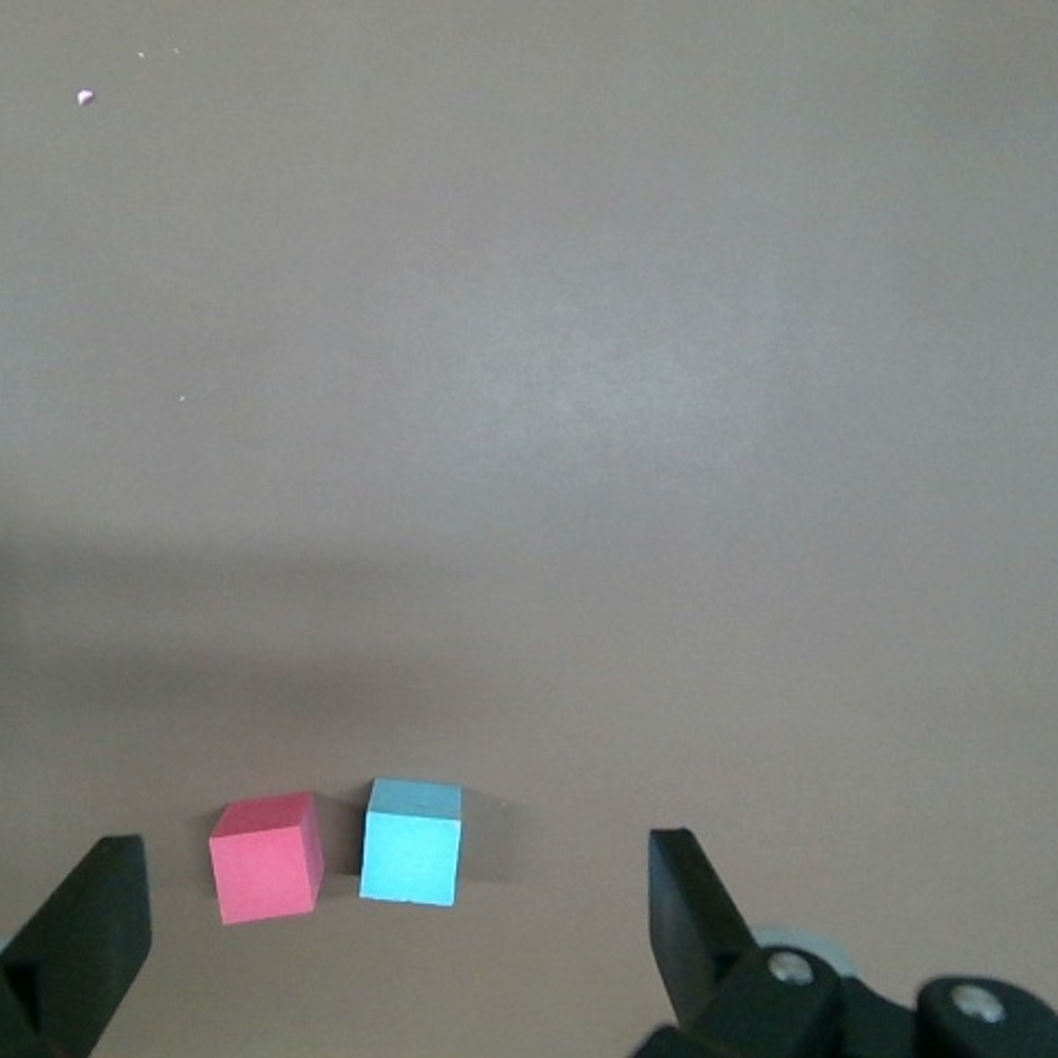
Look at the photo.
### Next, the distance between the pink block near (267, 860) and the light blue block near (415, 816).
~99 mm.

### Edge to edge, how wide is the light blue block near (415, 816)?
~60 mm.

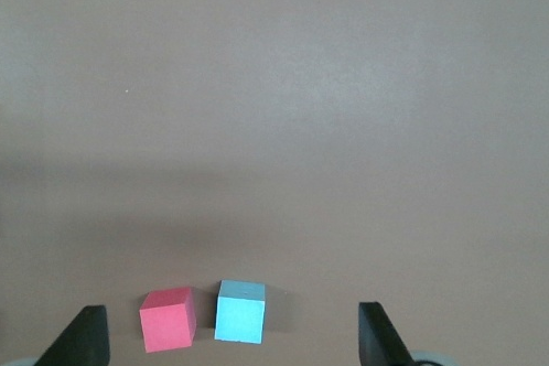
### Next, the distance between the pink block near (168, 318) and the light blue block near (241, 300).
~98 mm.

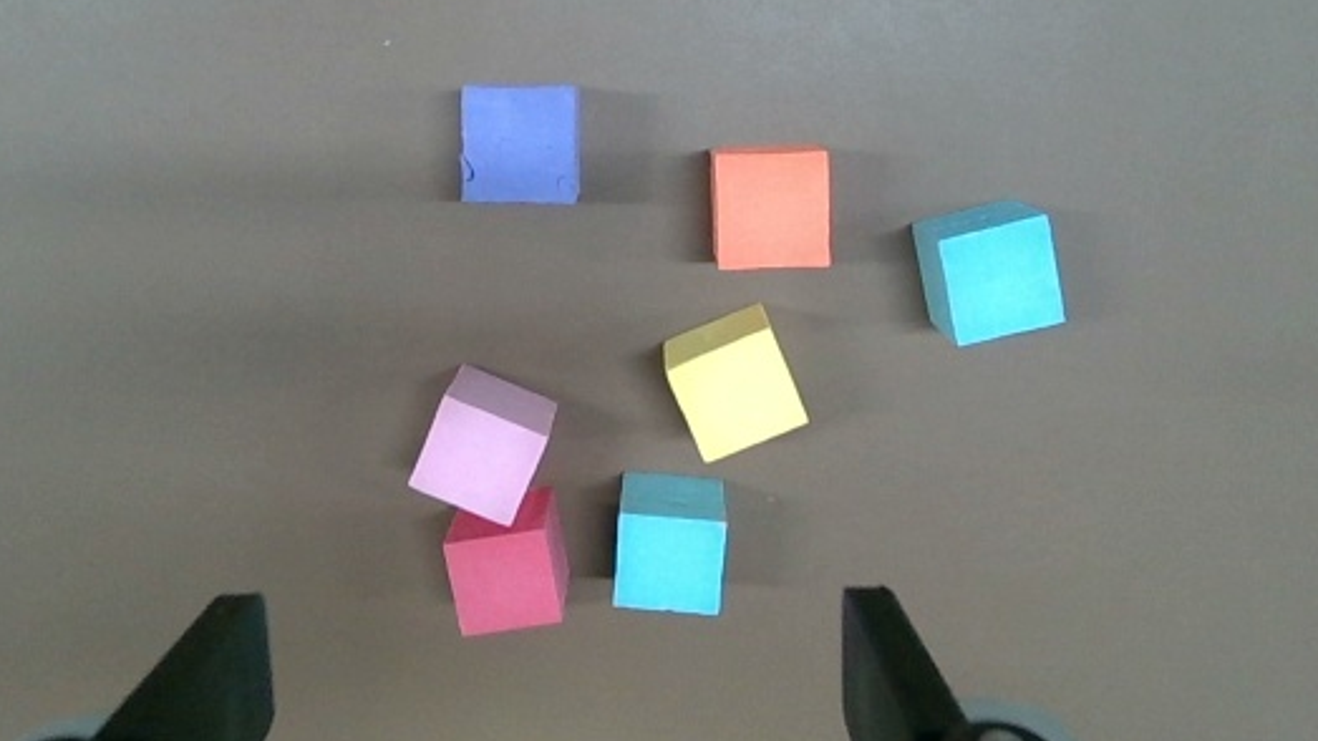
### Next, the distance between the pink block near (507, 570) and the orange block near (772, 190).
~263 mm.

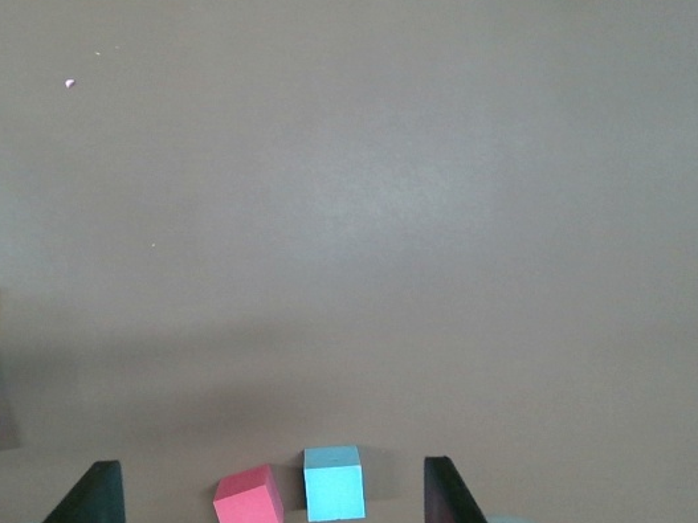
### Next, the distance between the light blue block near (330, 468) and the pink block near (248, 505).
~96 mm.

